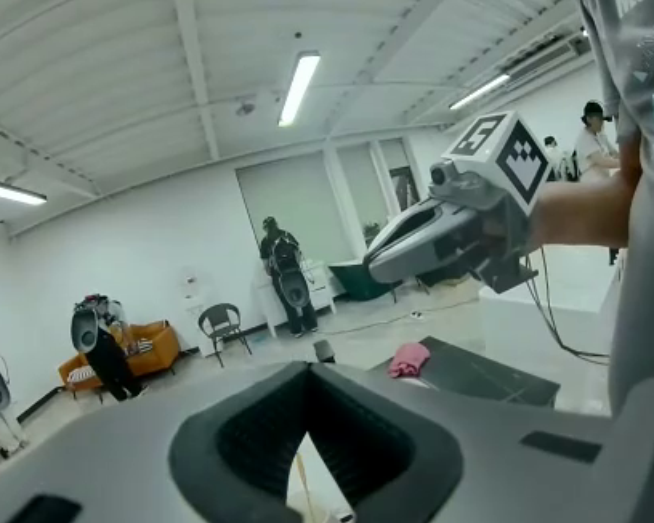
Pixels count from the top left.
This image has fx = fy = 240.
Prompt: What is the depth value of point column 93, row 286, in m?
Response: Roughly 2.684 metres.

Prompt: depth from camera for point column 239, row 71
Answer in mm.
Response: Point column 239, row 71 sits about 1759 millimetres away.

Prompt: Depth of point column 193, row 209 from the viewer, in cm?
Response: It's about 319.0 centimetres away.

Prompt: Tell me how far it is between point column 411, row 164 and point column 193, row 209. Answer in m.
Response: My estimate is 4.179 metres.

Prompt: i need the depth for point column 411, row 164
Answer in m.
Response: Approximately 4.675 metres.

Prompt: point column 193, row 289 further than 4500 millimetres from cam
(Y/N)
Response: N

